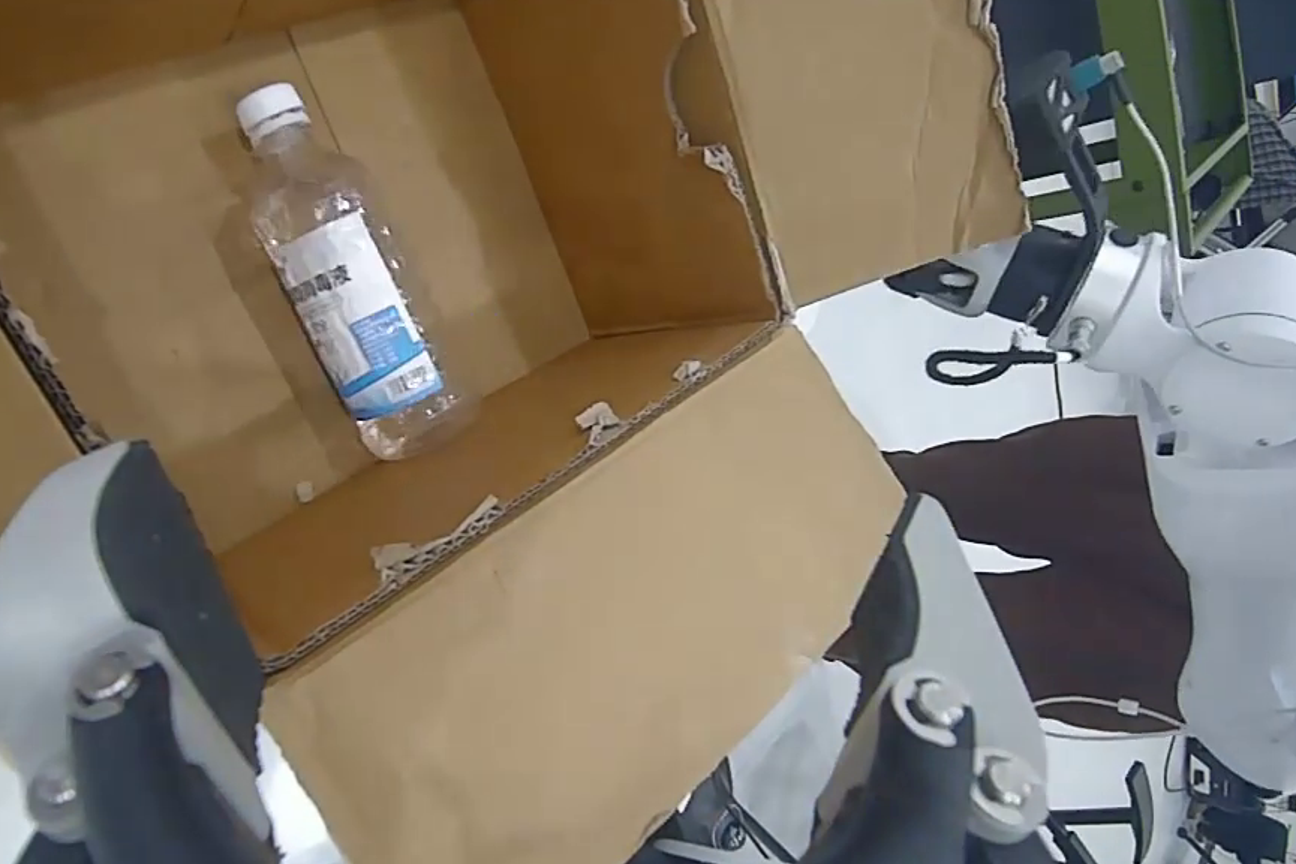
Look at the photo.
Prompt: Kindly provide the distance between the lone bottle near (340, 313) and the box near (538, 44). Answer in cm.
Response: 19 centimeters

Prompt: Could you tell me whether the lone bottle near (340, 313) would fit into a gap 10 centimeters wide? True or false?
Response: true

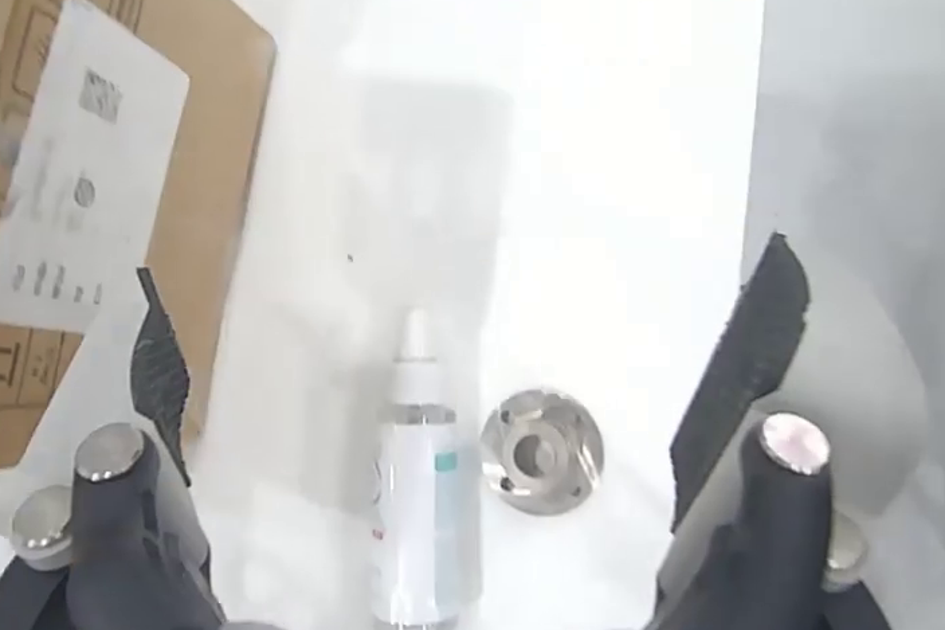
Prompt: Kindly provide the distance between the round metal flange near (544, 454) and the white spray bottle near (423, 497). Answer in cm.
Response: 6 centimeters

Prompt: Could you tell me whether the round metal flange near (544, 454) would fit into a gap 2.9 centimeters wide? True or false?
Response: false

